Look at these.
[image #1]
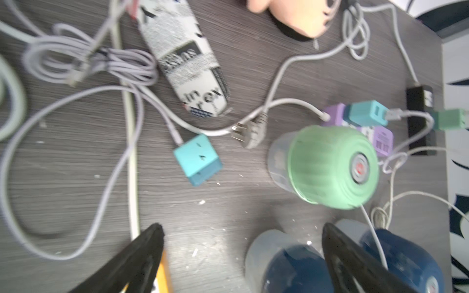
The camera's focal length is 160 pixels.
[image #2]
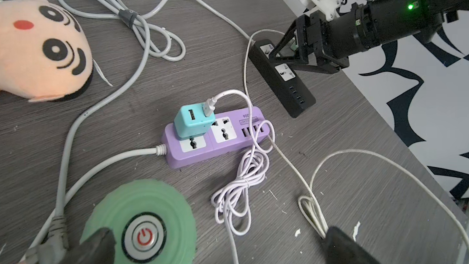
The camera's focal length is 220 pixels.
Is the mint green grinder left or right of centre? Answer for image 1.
right
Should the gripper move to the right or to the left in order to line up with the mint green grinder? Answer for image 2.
left
